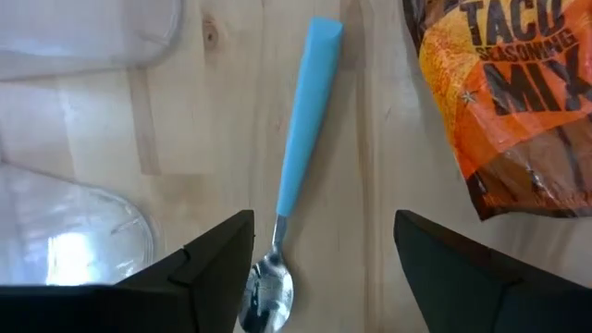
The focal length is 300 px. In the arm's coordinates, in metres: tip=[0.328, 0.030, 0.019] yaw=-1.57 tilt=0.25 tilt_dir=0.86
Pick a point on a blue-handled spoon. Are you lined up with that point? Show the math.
Blue-handled spoon: pixel (301, 157)
Spot straight below the gripper: (334, 195)
Error right in the picture ≈ -0.015 m
Error up in the picture ≈ 0.018 m
Picture right, in the arm's axes = (cos(yaw), sin(yaw)) = (cos(-1.57), sin(-1.57)) = (0.001, -1.000)
Picture up, in the arm's axes = (-sin(yaw), cos(yaw)) = (1.000, 0.001)
Move = error right · picture right + error up · picture up = -0.015 · (0.001, -1.000) + 0.018 · (1.000, 0.001) = (0.018, 0.015) m
Goal = tip + move = (0.328, 0.030) + (0.018, 0.015) = (0.346, 0.045) m
Distance to move = √(0.018² + 0.015²) = 0.023 m
Lined up (within 0.02 m)? 0.023 ≥ 0.02, so no
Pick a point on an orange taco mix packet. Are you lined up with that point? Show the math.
Orange taco mix packet: pixel (509, 102)
Spot straight below the gripper: (334, 195)
Error right in the picture ≈ 0.061 m
Error up in the picture ≈ 0.043 m
Picture right, in the arm's axes = (cos(yaw), sin(yaw)) = (cos(-1.57), sin(-1.57)) = (0.001, -1.000)
Picture up, in the arm's axes = (-sin(yaw), cos(yaw)) = (1.000, 0.001)
Move = error right · picture right + error up · picture up = 0.061 · (0.001, -1.000) + 0.043 · (1.000, 0.001) = (0.043, -0.061) m
Goal = tip + move = (0.328, 0.030) + (0.043, -0.061) = (0.371, -0.031) m
Distance to move = √(0.043² + (-0.061)²) = 0.075 m
Lined up (within 0.02 m)? 0.075 ≥ 0.02, so no
